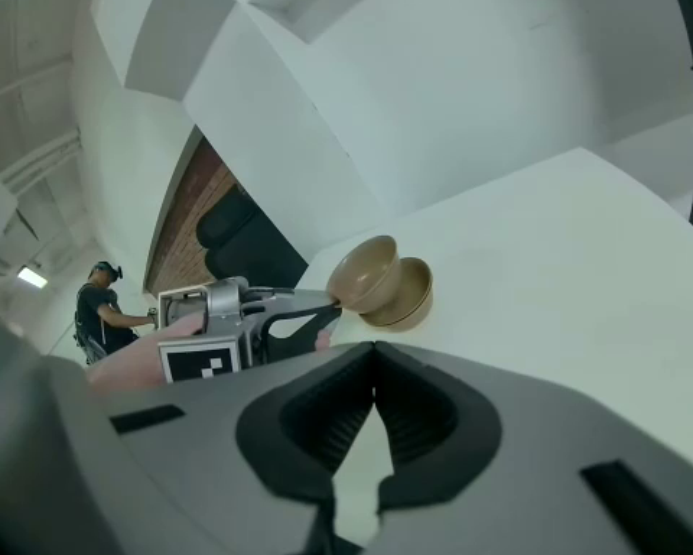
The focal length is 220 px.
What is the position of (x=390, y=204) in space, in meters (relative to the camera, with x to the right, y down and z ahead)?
(0.115, -0.191, 0.543)

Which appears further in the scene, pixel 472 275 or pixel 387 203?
pixel 387 203

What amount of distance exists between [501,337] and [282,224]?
0.71 meters

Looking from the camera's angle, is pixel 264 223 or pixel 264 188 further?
pixel 264 223

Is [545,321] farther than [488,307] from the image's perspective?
No

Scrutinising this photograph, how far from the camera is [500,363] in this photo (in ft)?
0.62

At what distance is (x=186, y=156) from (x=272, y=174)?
602 mm

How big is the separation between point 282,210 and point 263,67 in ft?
1.38

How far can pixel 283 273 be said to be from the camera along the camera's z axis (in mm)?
948

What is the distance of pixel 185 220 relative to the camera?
1307 millimetres

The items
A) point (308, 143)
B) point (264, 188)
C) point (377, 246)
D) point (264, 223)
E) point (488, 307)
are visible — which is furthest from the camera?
point (264, 223)

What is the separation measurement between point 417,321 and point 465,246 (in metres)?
0.15

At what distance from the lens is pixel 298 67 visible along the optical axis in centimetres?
37.0

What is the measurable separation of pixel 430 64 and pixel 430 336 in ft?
2.04

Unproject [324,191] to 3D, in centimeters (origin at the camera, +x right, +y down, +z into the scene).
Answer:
(-6.6, -23.5, 57.4)

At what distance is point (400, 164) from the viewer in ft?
1.49

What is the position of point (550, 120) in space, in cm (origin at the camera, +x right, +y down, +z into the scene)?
(53.9, -39.7, 33.3)

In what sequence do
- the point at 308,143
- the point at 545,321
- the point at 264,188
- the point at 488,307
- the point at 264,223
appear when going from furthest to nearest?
the point at 264,223
the point at 264,188
the point at 308,143
the point at 488,307
the point at 545,321

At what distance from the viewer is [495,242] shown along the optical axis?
28.8 cm

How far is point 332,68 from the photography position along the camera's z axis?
44.9 cm

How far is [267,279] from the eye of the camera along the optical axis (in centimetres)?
96.9

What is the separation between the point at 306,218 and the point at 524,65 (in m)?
0.76

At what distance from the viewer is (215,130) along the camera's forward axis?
1.795ft
